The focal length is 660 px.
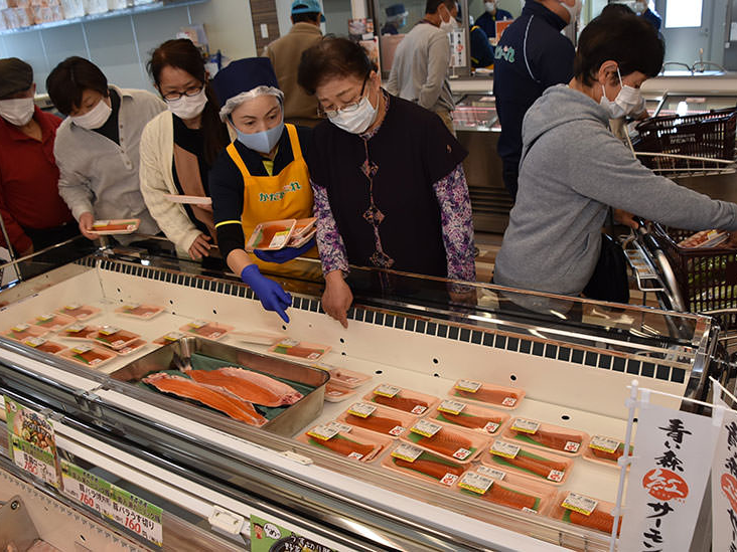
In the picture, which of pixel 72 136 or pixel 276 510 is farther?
pixel 72 136

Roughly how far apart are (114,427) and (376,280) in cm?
84

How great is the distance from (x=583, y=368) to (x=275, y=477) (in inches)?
29.6

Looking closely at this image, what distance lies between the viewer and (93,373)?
171cm

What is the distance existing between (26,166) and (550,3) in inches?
111

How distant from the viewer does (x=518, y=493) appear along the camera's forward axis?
1296 mm

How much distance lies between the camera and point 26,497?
69.8 inches

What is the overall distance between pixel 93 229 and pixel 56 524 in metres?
1.34

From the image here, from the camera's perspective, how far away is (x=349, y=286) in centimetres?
200

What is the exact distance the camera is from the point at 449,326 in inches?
68.7

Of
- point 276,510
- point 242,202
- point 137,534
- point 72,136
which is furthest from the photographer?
point 72,136

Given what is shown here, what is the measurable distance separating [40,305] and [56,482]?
1.16 m

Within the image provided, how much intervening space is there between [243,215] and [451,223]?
29.9 inches

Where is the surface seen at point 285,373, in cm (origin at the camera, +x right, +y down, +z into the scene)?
(-23, 28, 186)

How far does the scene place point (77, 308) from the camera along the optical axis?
259 centimetres

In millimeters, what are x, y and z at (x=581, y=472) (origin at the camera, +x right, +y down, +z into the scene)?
(447, 412, 1373)

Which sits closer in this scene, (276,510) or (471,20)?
(276,510)

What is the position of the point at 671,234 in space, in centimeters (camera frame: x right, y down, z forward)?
(104, -14, 225)

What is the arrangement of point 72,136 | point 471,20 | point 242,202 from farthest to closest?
point 471,20, point 72,136, point 242,202

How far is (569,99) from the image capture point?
1857 mm

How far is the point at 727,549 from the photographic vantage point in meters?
0.78

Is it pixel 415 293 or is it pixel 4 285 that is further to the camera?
pixel 4 285

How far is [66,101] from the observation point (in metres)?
2.80
